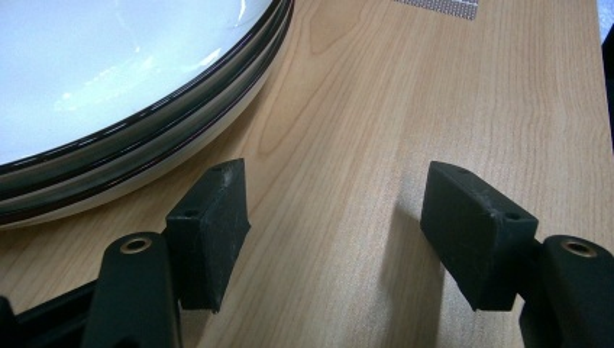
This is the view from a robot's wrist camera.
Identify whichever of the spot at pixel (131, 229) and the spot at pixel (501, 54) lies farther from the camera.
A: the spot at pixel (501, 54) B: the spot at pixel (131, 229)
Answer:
A: the spot at pixel (501, 54)
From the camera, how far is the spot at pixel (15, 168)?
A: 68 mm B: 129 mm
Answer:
A: 68 mm
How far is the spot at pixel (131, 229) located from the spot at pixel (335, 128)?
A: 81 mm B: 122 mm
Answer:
A: 81 mm
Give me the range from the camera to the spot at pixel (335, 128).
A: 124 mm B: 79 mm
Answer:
A: 124 mm
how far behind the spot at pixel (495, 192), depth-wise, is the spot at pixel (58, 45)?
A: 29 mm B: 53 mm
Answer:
B: 53 mm
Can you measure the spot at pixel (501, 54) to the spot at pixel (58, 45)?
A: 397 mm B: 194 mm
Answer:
B: 194 mm
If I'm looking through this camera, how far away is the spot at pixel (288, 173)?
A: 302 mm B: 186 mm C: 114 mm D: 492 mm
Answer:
C: 114 mm
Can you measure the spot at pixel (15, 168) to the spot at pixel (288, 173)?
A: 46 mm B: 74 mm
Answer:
B: 74 mm
